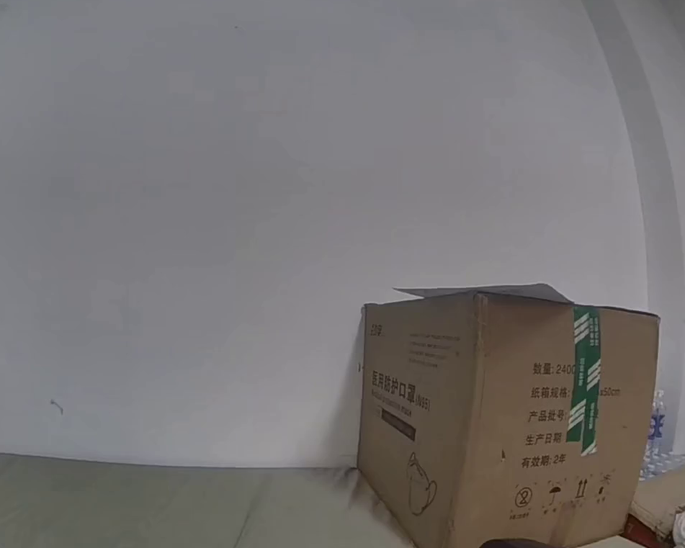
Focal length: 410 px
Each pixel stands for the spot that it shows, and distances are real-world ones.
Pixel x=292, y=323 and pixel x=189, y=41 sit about 102cm from each other.
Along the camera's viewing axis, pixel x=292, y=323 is 119cm out.
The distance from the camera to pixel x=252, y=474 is 103cm.
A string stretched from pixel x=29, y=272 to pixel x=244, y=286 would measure 67cm.
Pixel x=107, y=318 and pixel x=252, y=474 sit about 63cm from each other.
